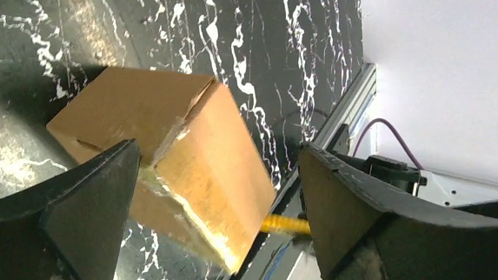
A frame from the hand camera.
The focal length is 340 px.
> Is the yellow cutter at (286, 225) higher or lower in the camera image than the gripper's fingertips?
lower
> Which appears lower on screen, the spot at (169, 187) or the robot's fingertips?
the spot at (169, 187)
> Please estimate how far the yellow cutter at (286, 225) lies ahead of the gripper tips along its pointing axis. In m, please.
0.006 m
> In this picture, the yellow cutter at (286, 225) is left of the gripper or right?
right
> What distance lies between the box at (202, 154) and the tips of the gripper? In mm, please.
23 mm
